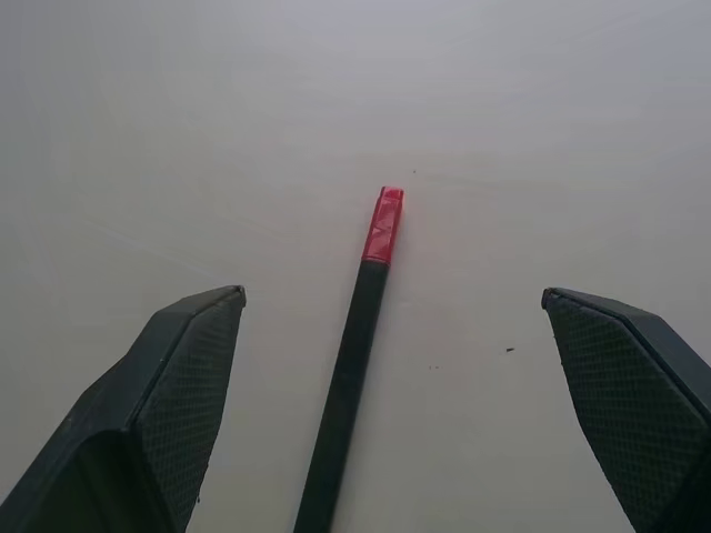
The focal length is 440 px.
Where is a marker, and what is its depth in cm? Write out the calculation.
Position in the image: (352, 368)
Edge pixels: (337, 358), (367, 365)
Apparent size = √((367 − 337)² + (365 − 358)²) = 31 px
Real size ≈ 1.0 cm
Depth = focal length × real size / apparent size = 440 × 1.0 / 31 = 14.2 cm
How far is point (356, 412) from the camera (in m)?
0.142
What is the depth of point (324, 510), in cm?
13.0
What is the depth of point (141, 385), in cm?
6.1
